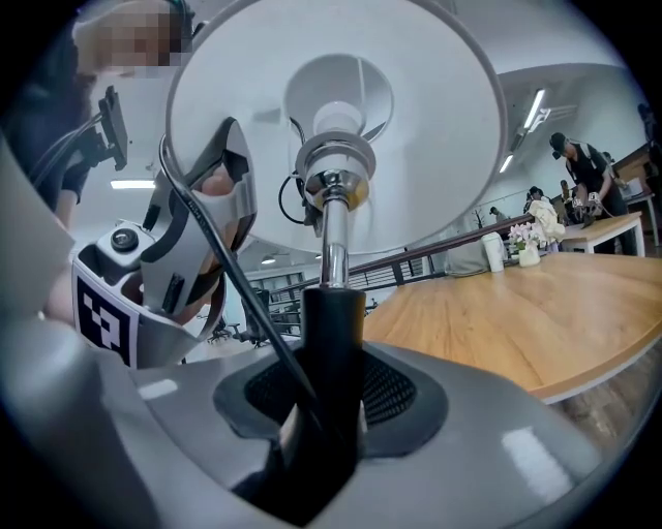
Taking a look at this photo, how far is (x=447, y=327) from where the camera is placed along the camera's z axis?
1.011ft

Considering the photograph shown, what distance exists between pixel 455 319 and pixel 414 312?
6.57 inches

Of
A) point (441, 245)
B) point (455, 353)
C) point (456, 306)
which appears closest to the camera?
point (455, 353)

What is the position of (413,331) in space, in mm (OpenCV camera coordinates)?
(210, 172, 357)

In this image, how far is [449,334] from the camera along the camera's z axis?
0.276 meters

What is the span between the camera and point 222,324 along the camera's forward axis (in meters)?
3.523

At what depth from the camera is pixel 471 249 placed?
2.246 ft

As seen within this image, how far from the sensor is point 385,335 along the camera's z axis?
389mm

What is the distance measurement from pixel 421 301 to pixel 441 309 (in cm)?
15.5

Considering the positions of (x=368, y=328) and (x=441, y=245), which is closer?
(x=368, y=328)

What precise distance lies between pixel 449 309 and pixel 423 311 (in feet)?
0.277

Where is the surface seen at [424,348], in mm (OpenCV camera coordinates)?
(188, 171, 266)

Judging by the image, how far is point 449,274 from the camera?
2.512 feet

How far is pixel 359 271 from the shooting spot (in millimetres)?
1428

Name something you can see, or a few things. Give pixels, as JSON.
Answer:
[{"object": "chrome rod", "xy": [332, 243]}]

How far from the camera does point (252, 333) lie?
1.796 meters

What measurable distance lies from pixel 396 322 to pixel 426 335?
0.456ft
